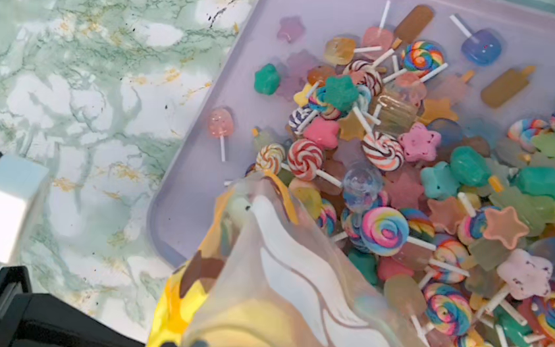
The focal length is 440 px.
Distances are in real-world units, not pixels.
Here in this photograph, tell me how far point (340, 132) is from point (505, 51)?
0.122m

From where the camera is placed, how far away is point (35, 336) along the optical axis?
0.191m

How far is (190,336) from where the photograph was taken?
98mm

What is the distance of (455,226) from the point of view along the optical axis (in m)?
0.301

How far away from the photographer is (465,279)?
0.998 ft

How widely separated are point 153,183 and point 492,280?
23.5cm

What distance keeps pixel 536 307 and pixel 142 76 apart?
30.9 cm

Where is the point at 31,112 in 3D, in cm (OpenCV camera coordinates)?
(-24.7, -5.6, 40.0)

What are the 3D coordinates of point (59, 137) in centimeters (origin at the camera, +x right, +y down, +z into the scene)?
(-20.9, -3.1, 38.9)

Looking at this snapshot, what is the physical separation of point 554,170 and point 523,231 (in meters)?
0.038

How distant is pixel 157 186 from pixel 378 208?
173mm

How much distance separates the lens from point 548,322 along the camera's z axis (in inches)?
11.17

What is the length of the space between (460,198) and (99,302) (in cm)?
27.1

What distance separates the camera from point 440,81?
0.344 metres

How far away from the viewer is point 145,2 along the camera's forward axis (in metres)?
0.397

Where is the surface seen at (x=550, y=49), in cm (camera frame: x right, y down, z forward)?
(17.2, -8.0, 33.8)

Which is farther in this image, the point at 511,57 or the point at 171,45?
the point at 171,45

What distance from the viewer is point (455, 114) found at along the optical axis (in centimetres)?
33.2

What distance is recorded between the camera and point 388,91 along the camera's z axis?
0.337m

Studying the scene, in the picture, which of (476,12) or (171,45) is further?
(171,45)
